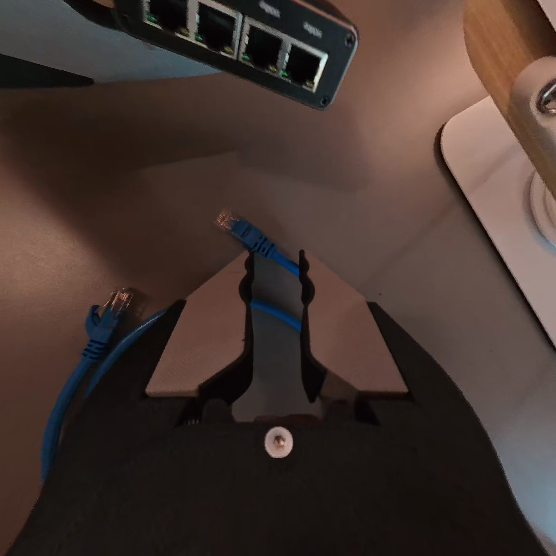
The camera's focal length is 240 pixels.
Q: Is point (242, 285) more in the foreground than point (552, 244)?
A: Yes.
Q: In the actual world, point (166, 339) is how far from point (555, 78) (mm)?
A: 164 millimeters.
Q: How far is point (166, 339) from where the picture was taken (mm)?
A: 78 millimeters.
Q: Estimate how far from the lens point (555, 78) is. Report lengths in mm.
A: 87 millimeters.
